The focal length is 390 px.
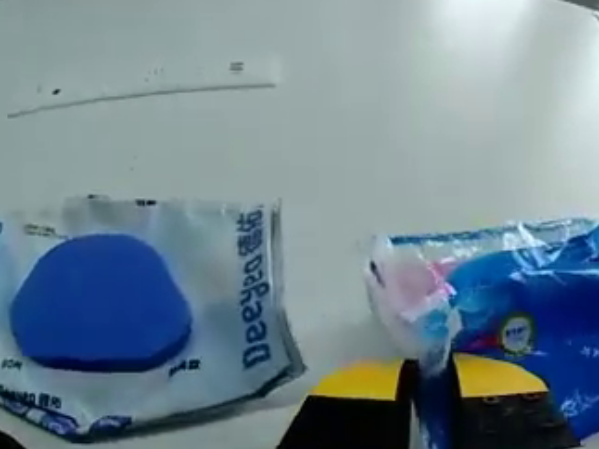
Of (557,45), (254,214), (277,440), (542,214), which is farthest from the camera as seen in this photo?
(557,45)

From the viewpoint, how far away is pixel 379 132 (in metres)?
0.30

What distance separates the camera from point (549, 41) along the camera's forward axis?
1.653 feet

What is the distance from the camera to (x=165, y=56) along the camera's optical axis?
1.241 feet

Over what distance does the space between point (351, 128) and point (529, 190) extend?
0.15 m

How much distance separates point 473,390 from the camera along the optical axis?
87 mm

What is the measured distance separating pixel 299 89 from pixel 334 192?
131mm

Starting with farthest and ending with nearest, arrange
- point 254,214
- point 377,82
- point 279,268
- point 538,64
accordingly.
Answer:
point 538,64 → point 377,82 → point 254,214 → point 279,268

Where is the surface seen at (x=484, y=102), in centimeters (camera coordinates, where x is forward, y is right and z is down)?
(34.1, 17.9, -12.0)

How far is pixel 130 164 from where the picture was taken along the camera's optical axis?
268 millimetres

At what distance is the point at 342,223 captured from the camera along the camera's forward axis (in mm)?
236

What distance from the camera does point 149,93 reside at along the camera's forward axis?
33.1 cm

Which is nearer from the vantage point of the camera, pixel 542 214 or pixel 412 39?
pixel 542 214

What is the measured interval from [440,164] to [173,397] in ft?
0.77

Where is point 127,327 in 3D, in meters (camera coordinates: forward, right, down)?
(0.176, -0.088, 0.050)

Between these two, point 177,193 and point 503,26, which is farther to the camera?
point 503,26

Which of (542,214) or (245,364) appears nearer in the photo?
(245,364)

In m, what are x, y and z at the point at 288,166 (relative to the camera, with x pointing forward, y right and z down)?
(0.270, -0.008, -0.040)

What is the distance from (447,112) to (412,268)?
0.815 feet

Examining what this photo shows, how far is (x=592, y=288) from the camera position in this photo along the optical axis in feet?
0.40

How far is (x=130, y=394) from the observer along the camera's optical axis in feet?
0.52

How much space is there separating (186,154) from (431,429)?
237 mm

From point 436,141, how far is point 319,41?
7.95 inches
